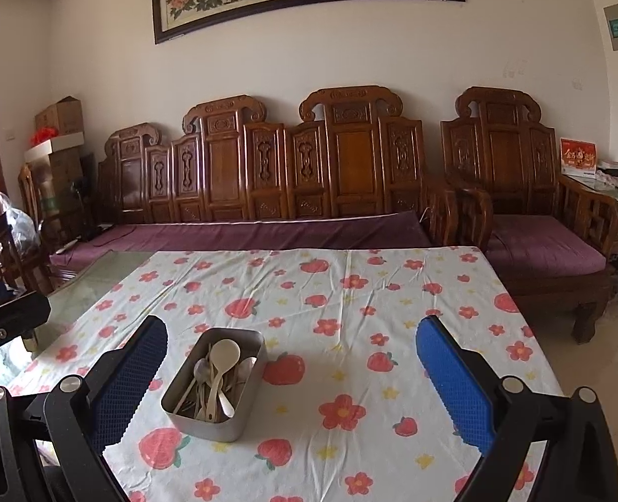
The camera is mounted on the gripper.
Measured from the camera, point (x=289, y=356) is 1.8 feet away.
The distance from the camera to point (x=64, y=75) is 5.2 feet.
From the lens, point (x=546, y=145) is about 4.0 feet away.
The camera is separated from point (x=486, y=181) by 4.4 feet.
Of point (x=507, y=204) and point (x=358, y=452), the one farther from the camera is point (x=507, y=204).
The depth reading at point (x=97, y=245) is 4.8 feet.
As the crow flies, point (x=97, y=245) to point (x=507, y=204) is 7.3 feet.
